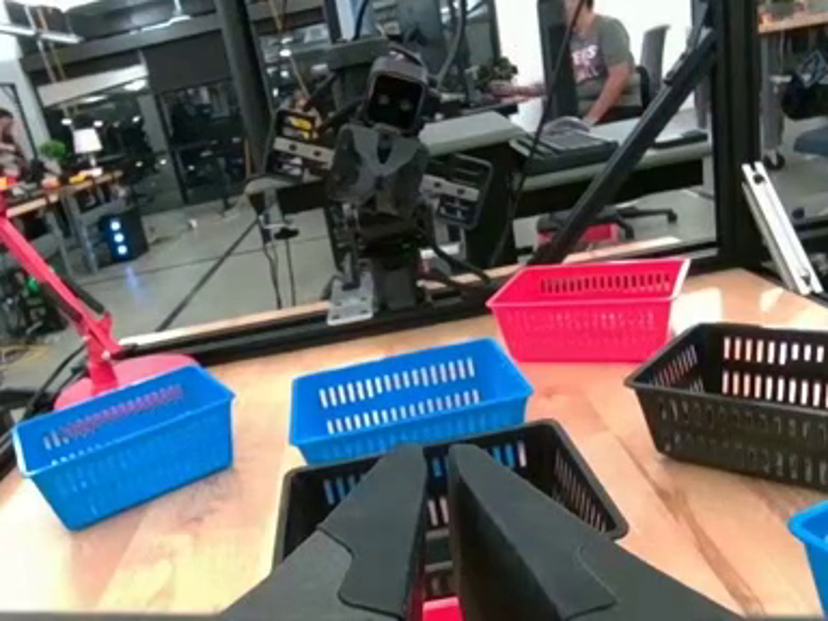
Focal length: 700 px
Question: Would a gripper starting at the right edge of the image have more or less risk of hitting the red basket @ (x=581, y=311) than one at the left edge?
A. more
B. less
Answer: A.

Question: Viewed in portrait after a clockwise quarter-turn, does the blue basket @ (x=139, y=440) lie toward the bottom or top?
A. top
B. bottom
Answer: A.

